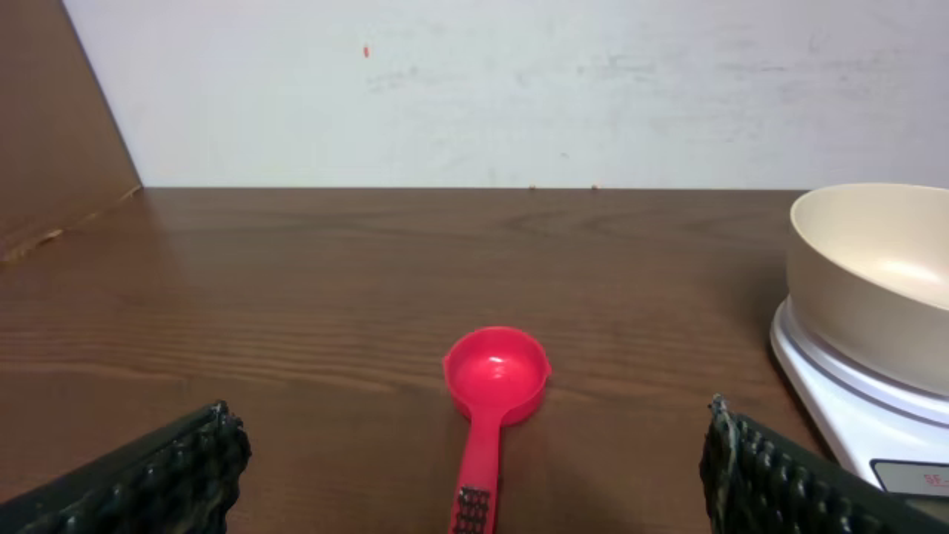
Should a rope on the bowl at [868, 254] be pulled rightwards to centre it in the frame? -> no
The bowl at [868, 254] lands on which side, right or left, if the image is flipped side-to-side? -> left
If this photo were printed and then turned round through a half circle, which side would the scale at [881, 420] be on, right or left? -> left
